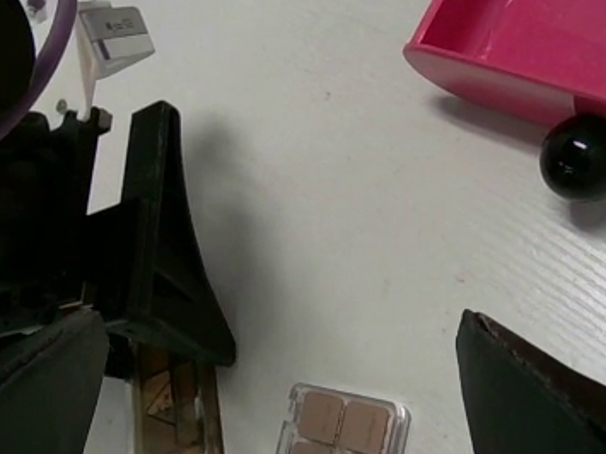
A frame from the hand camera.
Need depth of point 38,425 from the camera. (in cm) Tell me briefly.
Point 38,425 sits 11.2 centimetres from the camera.

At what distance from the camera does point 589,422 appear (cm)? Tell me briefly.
The range from the camera to point 589,422 is 8.5 centimetres.

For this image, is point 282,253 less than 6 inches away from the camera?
No

